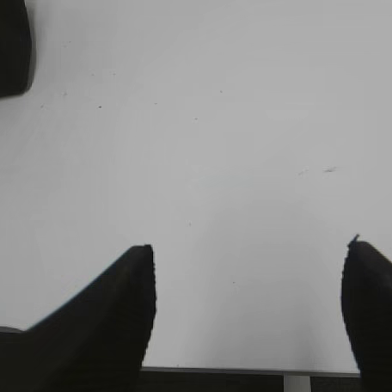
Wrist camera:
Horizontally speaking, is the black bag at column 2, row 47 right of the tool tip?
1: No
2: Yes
1: No
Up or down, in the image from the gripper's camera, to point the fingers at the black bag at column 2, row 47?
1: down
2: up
2: up
